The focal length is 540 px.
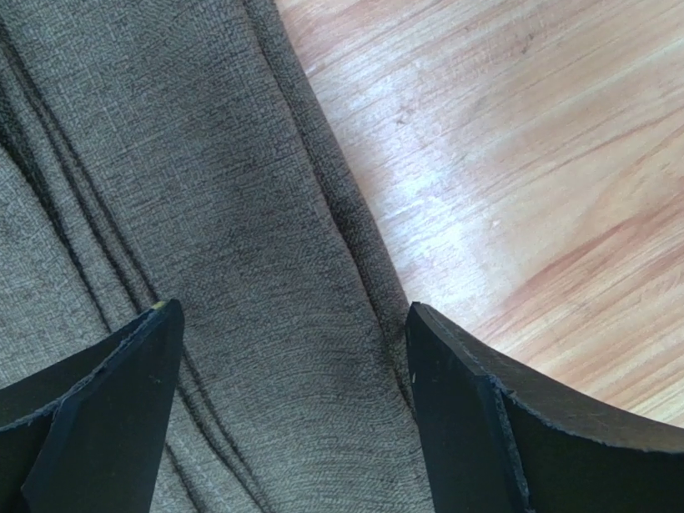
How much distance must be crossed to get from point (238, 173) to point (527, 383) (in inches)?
3.58

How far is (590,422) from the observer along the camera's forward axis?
7.7cm

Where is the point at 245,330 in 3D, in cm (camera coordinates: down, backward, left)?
(2.2, -15.8, 2.9)

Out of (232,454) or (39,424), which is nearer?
(39,424)

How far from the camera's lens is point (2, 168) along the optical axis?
138 mm

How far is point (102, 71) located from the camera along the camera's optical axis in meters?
0.14

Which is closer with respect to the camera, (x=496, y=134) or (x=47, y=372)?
(x=47, y=372)

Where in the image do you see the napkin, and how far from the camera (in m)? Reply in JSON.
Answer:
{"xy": [6, 168], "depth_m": 0.138}

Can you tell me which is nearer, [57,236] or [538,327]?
[57,236]

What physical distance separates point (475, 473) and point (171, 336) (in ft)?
0.25

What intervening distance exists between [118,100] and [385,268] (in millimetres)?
88

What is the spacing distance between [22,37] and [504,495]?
15.0 cm

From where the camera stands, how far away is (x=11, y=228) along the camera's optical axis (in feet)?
0.47

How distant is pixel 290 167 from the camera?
0.478 ft

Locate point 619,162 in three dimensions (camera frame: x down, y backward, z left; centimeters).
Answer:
(-2.7, -16.2, -8.0)

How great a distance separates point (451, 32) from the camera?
0.481ft

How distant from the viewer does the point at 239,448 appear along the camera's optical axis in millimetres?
169

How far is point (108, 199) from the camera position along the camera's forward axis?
14.6 cm
